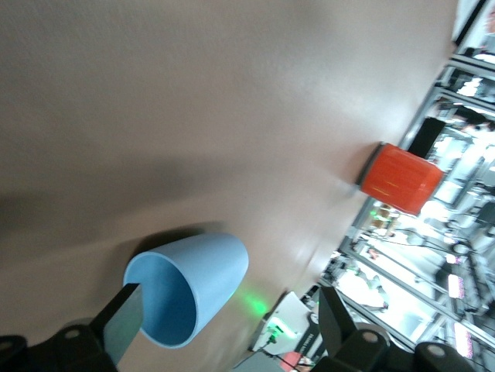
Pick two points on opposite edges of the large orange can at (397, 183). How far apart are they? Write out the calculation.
Physical size ≈ 16.6 cm
Endpoints: (388, 203), (412, 154)
Apparent size = sqrt((412 - 388)^2 + (203 - 154)^2) = 55 px
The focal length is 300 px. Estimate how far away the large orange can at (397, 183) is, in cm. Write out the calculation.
Depth = focal length * physical size / apparent size = 300 * 16.6 / 55 = 90.5 cm
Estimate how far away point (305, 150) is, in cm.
45.4
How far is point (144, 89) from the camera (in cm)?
17.8
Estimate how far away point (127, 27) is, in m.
0.15
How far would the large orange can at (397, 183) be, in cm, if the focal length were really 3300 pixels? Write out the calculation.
Depth = focal length * physical size / apparent size = 3300 * 16.6 / 55 = 996.0 cm
